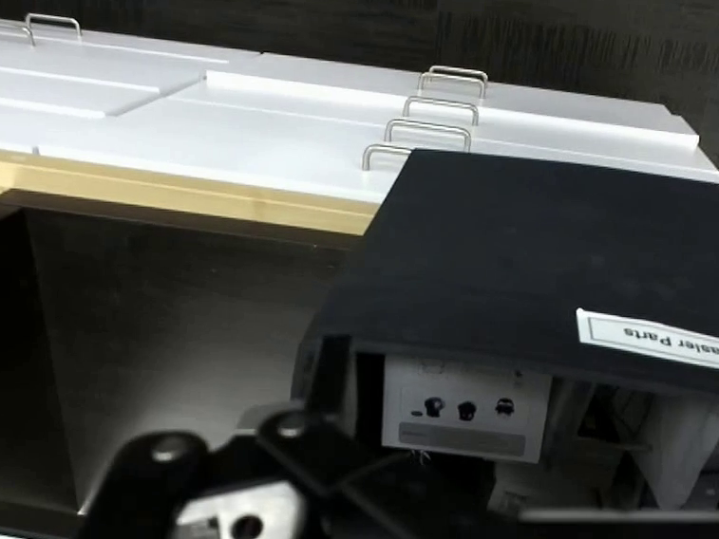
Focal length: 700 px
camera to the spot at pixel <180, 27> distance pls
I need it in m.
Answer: 1.608 meters
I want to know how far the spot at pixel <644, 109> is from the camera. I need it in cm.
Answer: 124.0 centimeters
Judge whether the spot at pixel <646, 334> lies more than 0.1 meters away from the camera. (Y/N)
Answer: Y
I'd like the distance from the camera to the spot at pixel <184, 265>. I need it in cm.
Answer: 69.8 centimeters
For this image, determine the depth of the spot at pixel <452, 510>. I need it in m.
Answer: 0.087 meters
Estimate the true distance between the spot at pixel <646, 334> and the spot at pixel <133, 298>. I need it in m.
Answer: 0.555 meters
